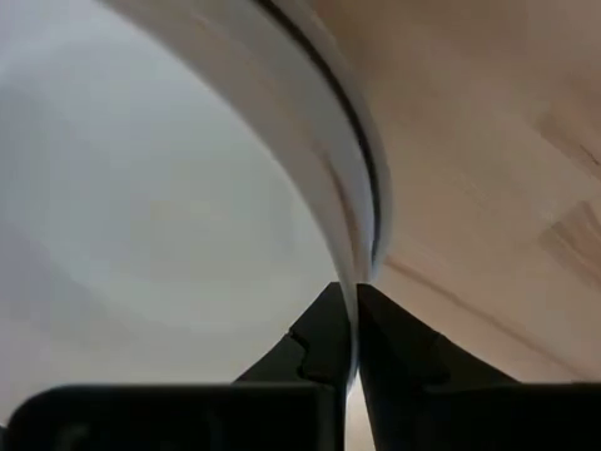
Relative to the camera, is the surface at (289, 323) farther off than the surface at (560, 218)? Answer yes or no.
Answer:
No.
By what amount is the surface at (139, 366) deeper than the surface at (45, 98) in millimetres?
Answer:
27
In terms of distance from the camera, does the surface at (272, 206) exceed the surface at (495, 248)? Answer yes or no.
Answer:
No.
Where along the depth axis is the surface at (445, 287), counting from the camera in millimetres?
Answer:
258
